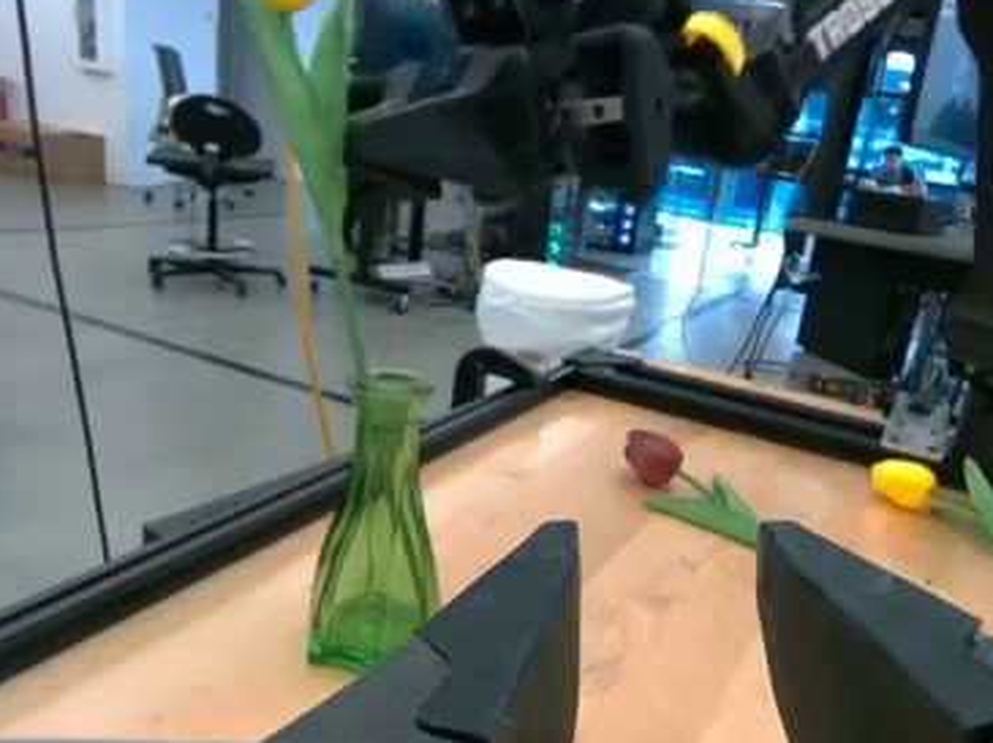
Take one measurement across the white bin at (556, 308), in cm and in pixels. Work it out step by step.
Real span: about 46.3 cm
Edges: (477, 302), (623, 333)
Span in pixels = sqrt((623 - 477)^2 + (333 - 302)^2) = 149 px
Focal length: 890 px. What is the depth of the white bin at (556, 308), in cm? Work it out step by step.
Distance = focal length * real span / span in pixels = 890 * 46.3 / 149 = 276.6 cm
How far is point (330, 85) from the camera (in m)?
0.320
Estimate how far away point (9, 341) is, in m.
3.478
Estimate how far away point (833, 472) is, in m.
0.717
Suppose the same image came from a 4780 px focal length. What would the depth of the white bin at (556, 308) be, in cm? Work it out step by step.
Distance = focal length * real span / span in pixels = 4780 * 46.3 / 149 = 1485.3 cm
